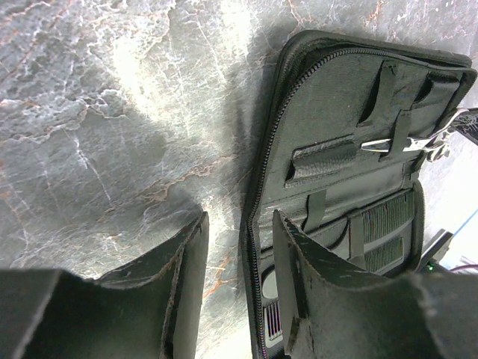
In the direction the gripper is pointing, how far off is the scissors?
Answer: 12cm
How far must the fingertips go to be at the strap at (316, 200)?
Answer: 7cm
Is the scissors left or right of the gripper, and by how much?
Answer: 19cm to the right
